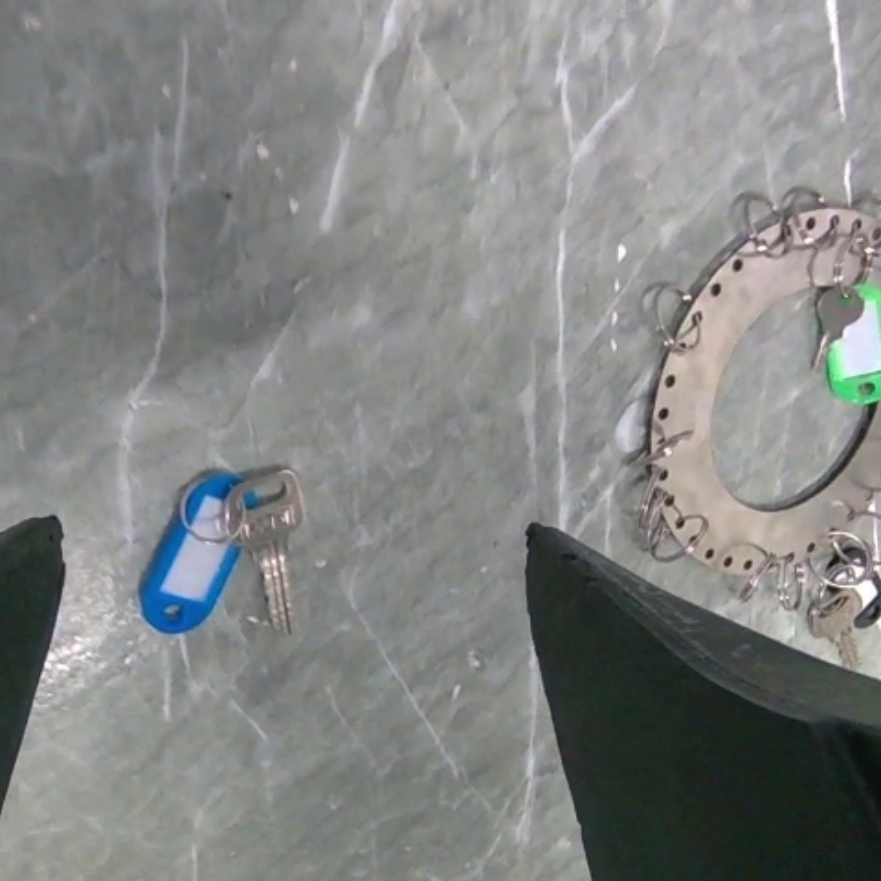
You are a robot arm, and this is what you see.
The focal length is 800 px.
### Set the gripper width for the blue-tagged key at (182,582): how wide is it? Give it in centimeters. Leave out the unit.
2.2

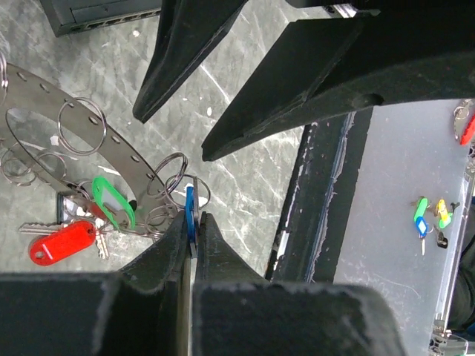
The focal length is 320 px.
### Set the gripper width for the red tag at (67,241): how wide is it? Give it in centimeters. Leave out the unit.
2.0

